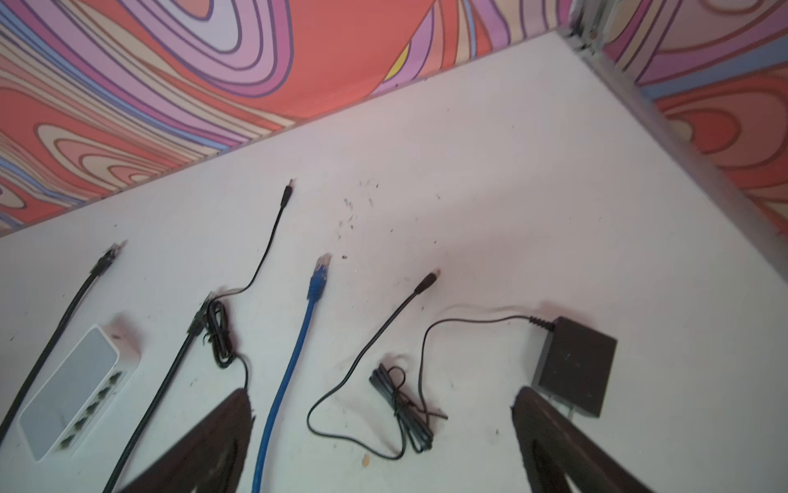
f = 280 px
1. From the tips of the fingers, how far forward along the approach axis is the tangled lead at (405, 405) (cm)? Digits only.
7.2
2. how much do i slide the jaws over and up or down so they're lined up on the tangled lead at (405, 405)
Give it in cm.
2.2 to the right, then 10.5 down
